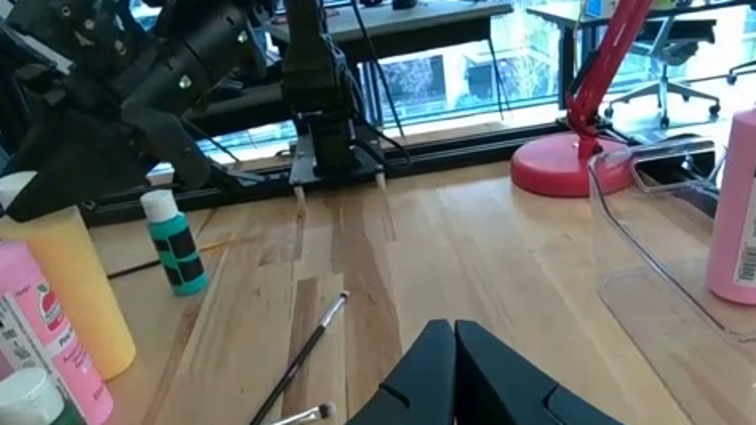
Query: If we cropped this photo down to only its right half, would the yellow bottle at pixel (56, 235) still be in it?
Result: no
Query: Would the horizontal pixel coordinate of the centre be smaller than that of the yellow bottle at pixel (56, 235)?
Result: no
